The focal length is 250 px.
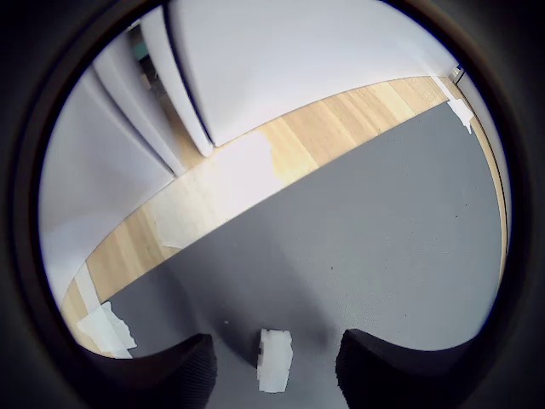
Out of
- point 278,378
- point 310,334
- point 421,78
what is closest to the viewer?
point 278,378

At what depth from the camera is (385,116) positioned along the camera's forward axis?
0.12 meters

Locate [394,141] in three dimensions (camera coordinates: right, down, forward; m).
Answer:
(0.066, -0.038, 0.111)

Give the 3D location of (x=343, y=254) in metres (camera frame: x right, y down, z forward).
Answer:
(0.029, 0.018, 0.098)

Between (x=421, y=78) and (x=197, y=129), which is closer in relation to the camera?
(x=197, y=129)

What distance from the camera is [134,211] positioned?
0.322 feet

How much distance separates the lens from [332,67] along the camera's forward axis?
8.3 centimetres

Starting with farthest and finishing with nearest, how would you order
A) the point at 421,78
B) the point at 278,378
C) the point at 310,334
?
the point at 421,78 > the point at 310,334 > the point at 278,378

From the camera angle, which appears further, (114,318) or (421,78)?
(421,78)

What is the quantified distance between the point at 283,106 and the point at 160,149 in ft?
0.19

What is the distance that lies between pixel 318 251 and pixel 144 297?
0.09 m

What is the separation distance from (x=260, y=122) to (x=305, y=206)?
44mm

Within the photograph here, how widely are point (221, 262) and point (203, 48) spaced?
0.08 meters

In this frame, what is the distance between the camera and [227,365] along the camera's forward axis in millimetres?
85

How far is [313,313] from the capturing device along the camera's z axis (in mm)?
93

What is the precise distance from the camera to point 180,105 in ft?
0.20

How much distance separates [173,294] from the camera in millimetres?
92

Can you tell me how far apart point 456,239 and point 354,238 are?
82 millimetres

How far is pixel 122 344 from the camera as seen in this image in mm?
81

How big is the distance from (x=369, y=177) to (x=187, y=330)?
111 mm

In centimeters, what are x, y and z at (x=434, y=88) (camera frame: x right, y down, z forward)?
(15.6, -12.1, 13.1)

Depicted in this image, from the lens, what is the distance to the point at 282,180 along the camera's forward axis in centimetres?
10.4

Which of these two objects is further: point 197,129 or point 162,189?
point 162,189
